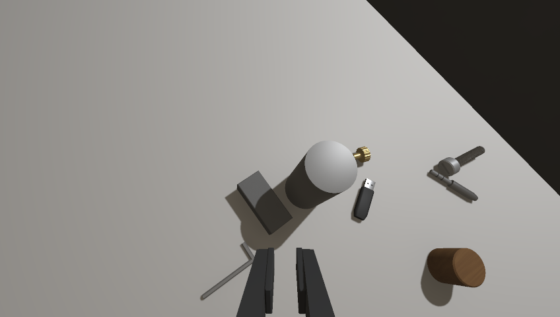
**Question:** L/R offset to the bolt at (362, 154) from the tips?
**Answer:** It's 9.6 centimetres right.

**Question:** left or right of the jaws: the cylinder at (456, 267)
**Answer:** Right for the cylinder at (456, 267).

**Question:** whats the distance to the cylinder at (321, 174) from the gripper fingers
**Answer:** Around 12.3 centimetres, I'd say.

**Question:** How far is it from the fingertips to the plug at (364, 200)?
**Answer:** That's about 22.3 centimetres.

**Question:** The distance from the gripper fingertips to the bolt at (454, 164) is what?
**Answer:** roughly 31.4 centimetres

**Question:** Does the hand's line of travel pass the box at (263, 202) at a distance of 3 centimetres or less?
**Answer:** No

